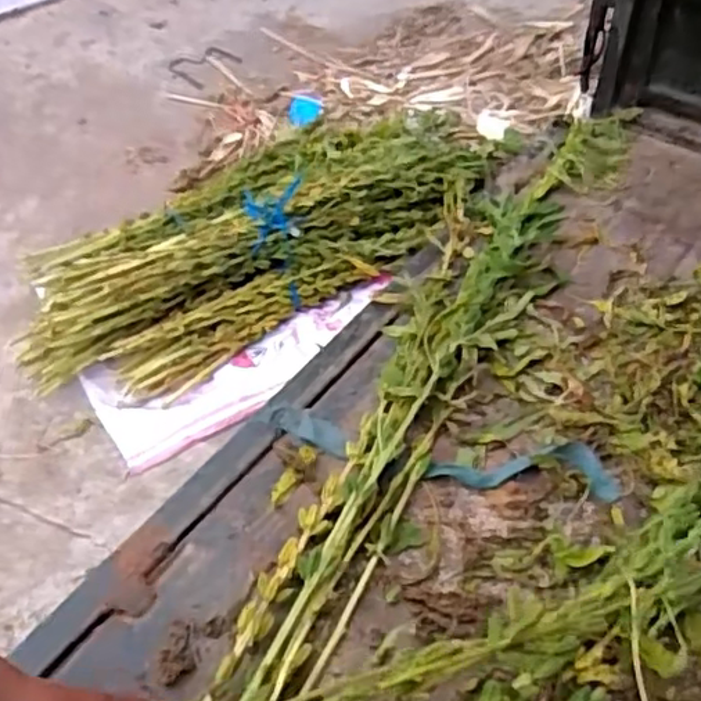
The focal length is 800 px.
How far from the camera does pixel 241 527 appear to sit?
844mm

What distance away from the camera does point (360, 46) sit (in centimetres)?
247.9

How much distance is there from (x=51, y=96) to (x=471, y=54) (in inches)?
49.61

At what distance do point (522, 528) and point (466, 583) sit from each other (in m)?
0.089

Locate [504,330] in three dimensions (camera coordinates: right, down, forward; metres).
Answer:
(0.195, -0.025, 1.014)

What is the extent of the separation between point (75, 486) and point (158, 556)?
0.766 meters

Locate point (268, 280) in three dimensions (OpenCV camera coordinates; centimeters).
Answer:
(-17.3, -14.7, 170.0)

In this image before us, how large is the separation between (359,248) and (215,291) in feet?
1.070

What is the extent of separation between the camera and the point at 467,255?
1109 millimetres

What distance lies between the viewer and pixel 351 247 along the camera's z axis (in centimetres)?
173.9

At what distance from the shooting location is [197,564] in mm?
827

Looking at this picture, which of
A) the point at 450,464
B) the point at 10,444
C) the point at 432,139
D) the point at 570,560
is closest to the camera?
the point at 570,560

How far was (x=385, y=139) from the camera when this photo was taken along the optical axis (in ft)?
6.619

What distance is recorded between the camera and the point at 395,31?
8.113 ft

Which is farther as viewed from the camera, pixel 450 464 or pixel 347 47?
pixel 347 47

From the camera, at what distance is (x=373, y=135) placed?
2.049m

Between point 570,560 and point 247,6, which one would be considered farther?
point 247,6

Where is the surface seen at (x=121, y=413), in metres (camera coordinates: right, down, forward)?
(-0.458, 0.126, 1.618)

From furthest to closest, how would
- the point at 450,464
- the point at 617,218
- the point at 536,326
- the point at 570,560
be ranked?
the point at 617,218 → the point at 536,326 → the point at 450,464 → the point at 570,560

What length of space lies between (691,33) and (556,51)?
48.58 inches

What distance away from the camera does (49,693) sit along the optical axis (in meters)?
0.428

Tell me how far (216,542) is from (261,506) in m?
0.059

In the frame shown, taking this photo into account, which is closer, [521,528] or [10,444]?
[521,528]
